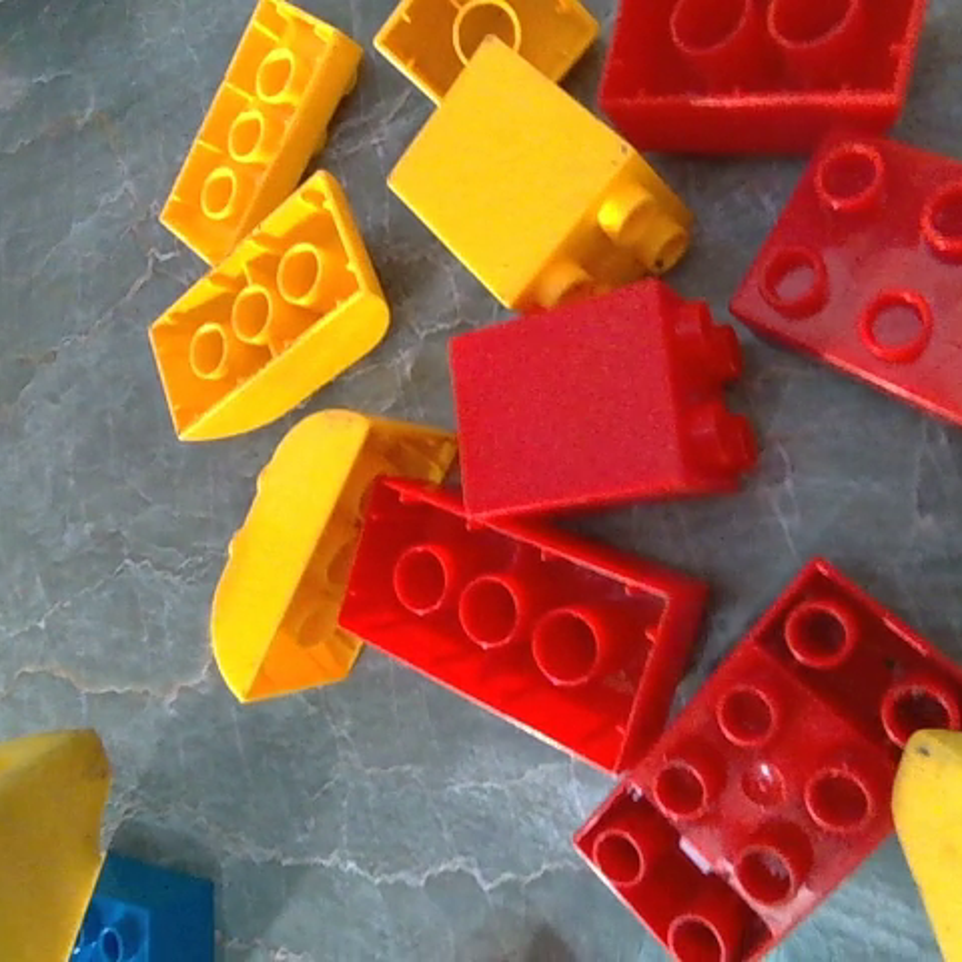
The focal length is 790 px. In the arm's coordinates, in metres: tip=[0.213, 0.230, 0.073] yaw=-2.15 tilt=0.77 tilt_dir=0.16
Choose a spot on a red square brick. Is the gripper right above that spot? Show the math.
Red square brick: pixel (784, 772)
Going straight down, the gripper lands at: (634, 711)
Gap right in the picture ~ 0.022 m
Gap up in the picture ~ -0.007 m
Picture right, in the arm's axes = (cos(yaw), sin(yaw)) = (cos(-2.15), sin(-2.15)) = (-0.547, -0.837)
Picture up, in the arm's axes = (-sin(yaw), cos(yaw)) = (0.837, -0.547)
Move = gap right * picture right + gap up * picture up = 0.022 * (-0.547, -0.837) + (-0.007) * (0.837, -0.547) = (-0.018, -0.015) m
Target = tip + move = (0.213, 0.230) + (-0.018, -0.015) = (0.195, 0.215) m
Distance to move = sqrt((-0.018)**2 + (-0.015)**2) = 0.023 m
Lined up (within 0.02 m)? 0.023 >= 0.02, so no
